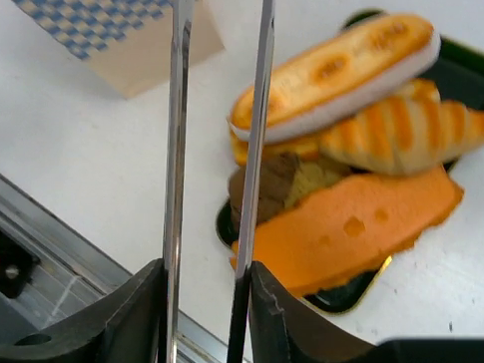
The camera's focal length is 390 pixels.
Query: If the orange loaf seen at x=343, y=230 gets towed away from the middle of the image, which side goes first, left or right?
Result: right
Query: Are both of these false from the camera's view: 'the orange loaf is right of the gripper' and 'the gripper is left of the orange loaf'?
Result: no
